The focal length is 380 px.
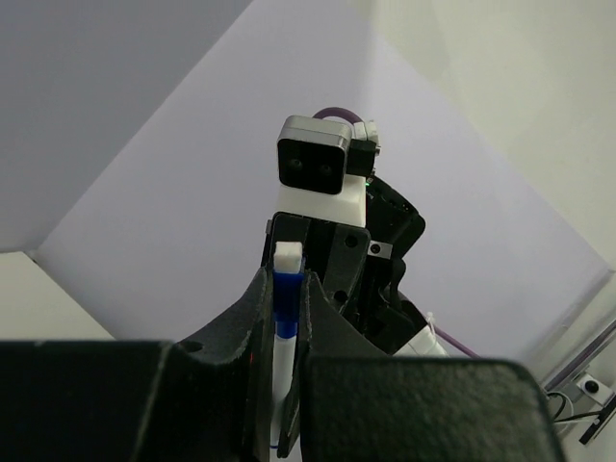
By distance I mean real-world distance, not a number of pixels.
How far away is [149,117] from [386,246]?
76.5cm

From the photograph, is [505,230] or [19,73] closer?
[19,73]

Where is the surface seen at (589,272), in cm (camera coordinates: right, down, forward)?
(65.0, 9.1, 85.6)

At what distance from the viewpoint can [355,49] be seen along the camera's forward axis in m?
0.825

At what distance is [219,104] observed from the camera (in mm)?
833

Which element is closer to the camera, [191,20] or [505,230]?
[191,20]

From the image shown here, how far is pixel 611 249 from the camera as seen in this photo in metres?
0.858

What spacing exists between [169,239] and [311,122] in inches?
27.39

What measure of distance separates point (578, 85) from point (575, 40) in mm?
98

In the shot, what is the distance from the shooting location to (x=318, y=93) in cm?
82.8

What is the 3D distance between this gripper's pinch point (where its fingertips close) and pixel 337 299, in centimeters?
6.9

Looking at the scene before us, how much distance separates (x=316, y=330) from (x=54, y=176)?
2.660ft

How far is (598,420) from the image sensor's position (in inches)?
25.56

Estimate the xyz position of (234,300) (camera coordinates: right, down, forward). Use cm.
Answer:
(-16.2, 15.1, 84.7)

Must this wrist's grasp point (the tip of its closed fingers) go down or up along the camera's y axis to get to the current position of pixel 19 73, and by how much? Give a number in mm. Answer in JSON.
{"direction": "up", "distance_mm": 236}

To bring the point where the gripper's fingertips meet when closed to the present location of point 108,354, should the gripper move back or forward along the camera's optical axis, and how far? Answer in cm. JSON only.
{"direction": "back", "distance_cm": 11.6}

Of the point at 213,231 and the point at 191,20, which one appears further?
the point at 213,231

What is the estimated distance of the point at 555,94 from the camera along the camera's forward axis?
0.846 m

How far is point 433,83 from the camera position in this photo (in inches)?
33.69

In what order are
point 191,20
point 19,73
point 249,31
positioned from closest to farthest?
1. point 19,73
2. point 191,20
3. point 249,31

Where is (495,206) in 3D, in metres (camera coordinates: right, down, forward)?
(0.428, -0.061, 0.850)

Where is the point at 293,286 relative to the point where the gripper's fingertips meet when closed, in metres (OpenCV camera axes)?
(0.002, -0.001, -0.028)

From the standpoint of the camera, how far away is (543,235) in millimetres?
853

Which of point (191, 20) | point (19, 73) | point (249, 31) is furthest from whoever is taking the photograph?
point (249, 31)

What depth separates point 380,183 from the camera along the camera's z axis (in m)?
0.302

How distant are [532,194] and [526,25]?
0.383m

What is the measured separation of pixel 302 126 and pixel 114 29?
0.531 m
